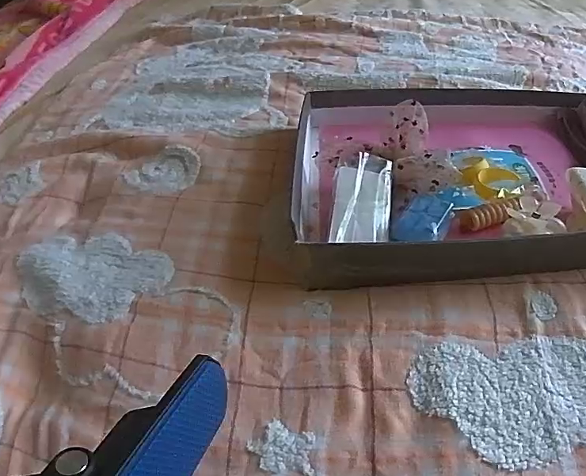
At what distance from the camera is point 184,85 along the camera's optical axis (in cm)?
57.6

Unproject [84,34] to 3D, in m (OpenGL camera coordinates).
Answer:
(-0.428, 0.378, -0.832)

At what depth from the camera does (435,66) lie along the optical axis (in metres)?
0.576

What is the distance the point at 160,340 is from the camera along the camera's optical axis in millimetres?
291

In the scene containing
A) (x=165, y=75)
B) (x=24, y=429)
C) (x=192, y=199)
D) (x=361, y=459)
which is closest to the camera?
(x=361, y=459)

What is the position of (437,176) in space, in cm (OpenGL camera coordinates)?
(10.6, 4.6, -34.8)

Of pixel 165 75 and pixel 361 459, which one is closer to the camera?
pixel 361 459

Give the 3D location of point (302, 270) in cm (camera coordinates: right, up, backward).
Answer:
(0.6, -2.0, -30.7)

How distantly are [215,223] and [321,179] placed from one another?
9.8 cm

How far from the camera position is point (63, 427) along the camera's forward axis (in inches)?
10.07

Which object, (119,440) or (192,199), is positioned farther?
(192,199)

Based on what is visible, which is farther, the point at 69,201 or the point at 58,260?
the point at 69,201

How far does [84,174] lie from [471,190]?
1.174 ft

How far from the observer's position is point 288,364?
10.77 inches

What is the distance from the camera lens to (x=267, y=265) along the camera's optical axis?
0.334m

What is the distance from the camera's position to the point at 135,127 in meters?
0.506

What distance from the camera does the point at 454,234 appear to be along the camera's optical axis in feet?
1.114

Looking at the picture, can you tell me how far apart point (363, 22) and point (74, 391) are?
0.662 metres

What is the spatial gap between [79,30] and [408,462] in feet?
3.072

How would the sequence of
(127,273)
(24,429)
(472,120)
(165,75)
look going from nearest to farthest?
1. (24,429)
2. (127,273)
3. (472,120)
4. (165,75)

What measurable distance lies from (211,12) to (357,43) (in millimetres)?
315

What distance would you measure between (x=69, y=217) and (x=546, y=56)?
667mm

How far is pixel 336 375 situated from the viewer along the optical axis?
0.870 ft
